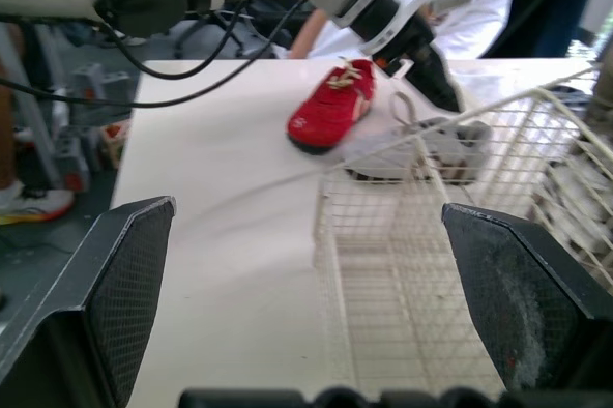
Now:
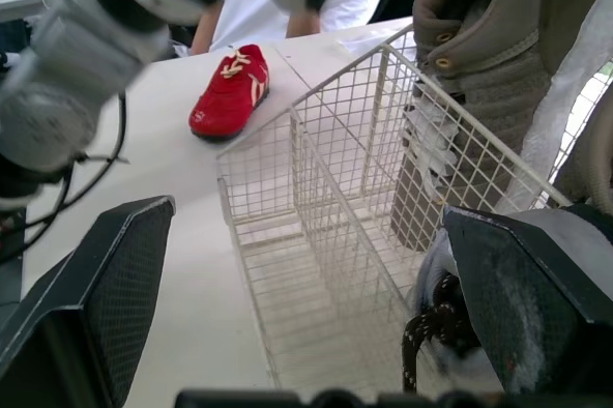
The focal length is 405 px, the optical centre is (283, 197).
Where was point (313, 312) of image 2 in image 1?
[391, 363]
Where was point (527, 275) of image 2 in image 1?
on the gripper
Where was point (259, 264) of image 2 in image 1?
[339, 294]
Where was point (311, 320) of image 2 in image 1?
[387, 372]
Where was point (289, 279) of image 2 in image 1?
[369, 318]
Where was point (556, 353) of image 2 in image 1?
on the gripper
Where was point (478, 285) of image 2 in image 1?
on the gripper
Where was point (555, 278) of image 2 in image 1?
on the gripper
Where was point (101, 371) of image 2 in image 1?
on the gripper
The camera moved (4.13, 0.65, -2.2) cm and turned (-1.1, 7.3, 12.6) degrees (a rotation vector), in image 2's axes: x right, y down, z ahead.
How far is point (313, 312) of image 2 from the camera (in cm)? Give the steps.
Match in image 1: (391, 363)
Lens distortion: small
Without the rotation = (391, 363) rotated by (1.1, -7.3, -12.6) degrees = (368, 328)
Shift in x = 368 - 313 = 55 px
Pixels from centre = 368 - 283 = 85 px
Depth = (focal length · move right - pixels from centre · move ahead) / shift = (405 · 4.13 - 85 · (-2.2)) / 55 = (1672.65 - (-187)) / 55 = 1859.65 / 55 = 33.8 cm
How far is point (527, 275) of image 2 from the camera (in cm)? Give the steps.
Match in image 1: it moves with the camera, so can't triangulate
Depth by eye ≈ 7.0 cm
